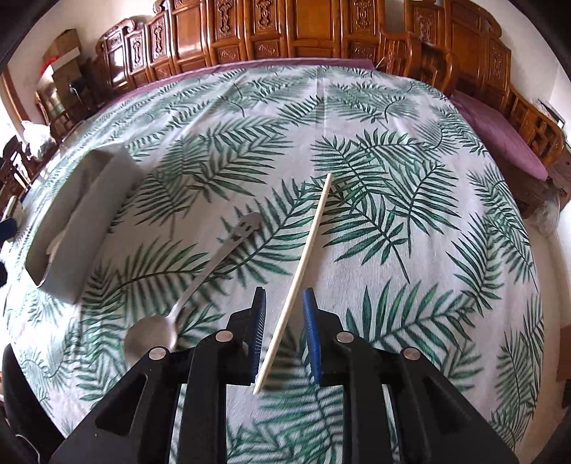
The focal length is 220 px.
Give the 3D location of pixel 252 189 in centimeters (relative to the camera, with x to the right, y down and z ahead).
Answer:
(-3.1, -4.9, 20.6)

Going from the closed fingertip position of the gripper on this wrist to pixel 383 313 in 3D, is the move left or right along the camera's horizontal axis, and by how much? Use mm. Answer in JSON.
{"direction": "right", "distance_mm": 70}

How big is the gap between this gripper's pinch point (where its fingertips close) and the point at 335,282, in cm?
4.5

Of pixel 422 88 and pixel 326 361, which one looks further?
pixel 422 88

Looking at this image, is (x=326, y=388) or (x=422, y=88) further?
(x=422, y=88)

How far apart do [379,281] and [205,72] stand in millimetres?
1214

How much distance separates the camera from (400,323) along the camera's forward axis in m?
0.134

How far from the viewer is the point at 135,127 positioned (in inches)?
13.38

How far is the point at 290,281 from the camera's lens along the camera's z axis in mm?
158

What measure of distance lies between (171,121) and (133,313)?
1.083 ft

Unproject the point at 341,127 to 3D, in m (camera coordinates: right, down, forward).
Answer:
(0.074, -0.148, 0.252)

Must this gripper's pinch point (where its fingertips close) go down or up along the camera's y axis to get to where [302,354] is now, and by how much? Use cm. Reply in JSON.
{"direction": "down", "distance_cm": 3.8}

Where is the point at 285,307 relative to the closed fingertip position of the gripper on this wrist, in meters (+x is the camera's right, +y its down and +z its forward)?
(0.000, 0.009, 0.018)

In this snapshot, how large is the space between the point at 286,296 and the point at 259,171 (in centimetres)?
13.2

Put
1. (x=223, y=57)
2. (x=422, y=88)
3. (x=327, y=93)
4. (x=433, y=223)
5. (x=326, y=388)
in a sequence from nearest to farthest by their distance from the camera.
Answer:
(x=326, y=388), (x=433, y=223), (x=327, y=93), (x=422, y=88), (x=223, y=57)

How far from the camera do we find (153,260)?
6.93 inches

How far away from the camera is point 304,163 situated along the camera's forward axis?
0.219m

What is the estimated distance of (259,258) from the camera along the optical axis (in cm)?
16.9

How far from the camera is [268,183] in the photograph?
8.21 inches

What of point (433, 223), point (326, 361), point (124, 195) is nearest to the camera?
point (326, 361)

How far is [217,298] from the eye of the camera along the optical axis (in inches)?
6.11

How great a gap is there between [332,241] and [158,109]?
1.567 ft

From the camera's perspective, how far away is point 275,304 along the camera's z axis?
15.0cm

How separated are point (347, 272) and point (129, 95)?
163.4cm

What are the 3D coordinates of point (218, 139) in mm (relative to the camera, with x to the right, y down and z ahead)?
(-87, -135, 260)

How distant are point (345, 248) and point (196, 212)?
140mm

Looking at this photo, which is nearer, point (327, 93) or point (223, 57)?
point (327, 93)
